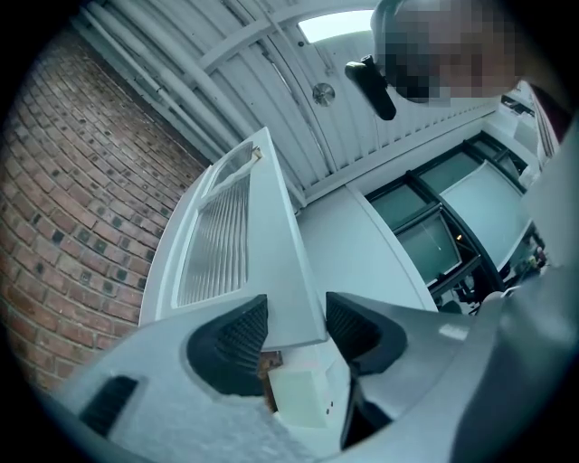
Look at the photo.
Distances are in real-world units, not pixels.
Going straight from pixel (348, 214) to pixel (239, 122) covers 1.45 m.
The estimated depth of pixel (409, 267) from the camera is 0.98 m.
Of the two, pixel (345, 327) and pixel (239, 122), the farther is pixel (239, 122).
The distance from the camera to pixel (348, 214) is 1.56 m.
